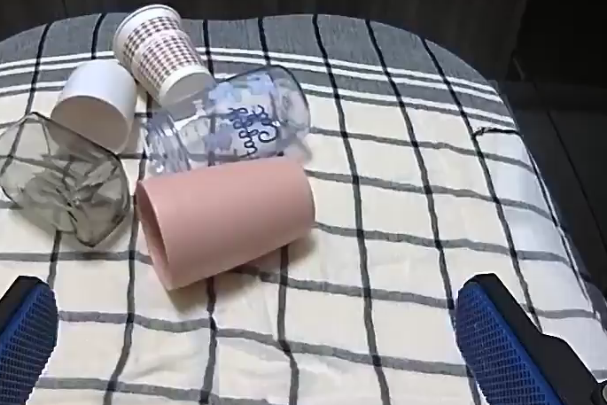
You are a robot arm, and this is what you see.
(1) Wedging a spacer between the white cup at 97,97 and the pink cup at 210,221, should it be placed just right or left of the pink cup at 210,221 in the image?
Solution: Left.
(2) Drawing a vertical line through the white cup at 97,97, how many of the pink cup at 210,221 and the white cup at 97,97 lie strictly to its left in the picture: one or none?
Solution: None.
(3) Which of the white cup at 97,97 or the pink cup at 210,221 leaves more empty space between itself and the top of the image?
Solution: The pink cup.
(4) Treating the picture as a map oriented with south at the top, which is further south: the white cup at 97,97 or the pink cup at 210,221?
Solution: The white cup.
